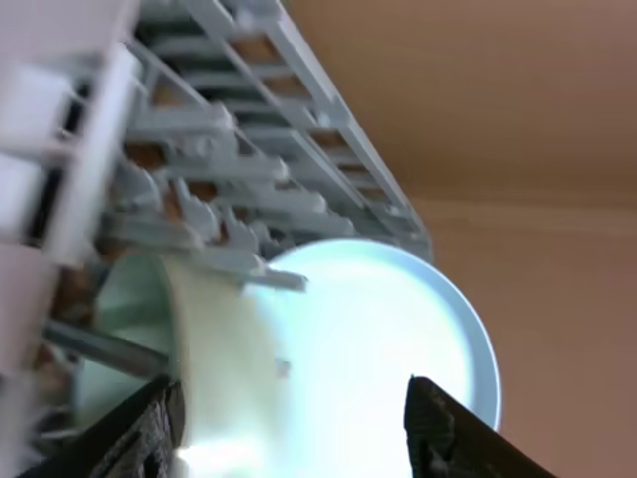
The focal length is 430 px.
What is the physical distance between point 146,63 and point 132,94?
11.2cm

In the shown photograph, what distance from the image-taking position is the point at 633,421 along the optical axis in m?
0.441

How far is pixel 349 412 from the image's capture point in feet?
0.949

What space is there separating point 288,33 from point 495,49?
148 mm

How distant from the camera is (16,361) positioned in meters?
0.107

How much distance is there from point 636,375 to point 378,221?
299 millimetres

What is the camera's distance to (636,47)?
0.256m

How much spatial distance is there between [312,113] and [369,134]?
0.172 metres

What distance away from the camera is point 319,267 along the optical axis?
0.973ft

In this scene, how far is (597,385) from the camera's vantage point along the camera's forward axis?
0.460 m

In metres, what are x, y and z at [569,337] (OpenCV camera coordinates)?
(0.271, 0.107, 0.479)

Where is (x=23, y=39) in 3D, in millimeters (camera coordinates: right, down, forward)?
(-101, -68, 139)

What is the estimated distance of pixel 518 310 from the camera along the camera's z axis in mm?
506

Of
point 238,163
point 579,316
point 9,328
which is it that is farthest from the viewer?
point 579,316

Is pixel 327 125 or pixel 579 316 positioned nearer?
pixel 327 125

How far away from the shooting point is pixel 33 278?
11.2 centimetres

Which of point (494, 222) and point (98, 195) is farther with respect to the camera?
point (494, 222)

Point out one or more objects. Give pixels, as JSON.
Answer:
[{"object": "mint bowl", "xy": [210, 359]}]
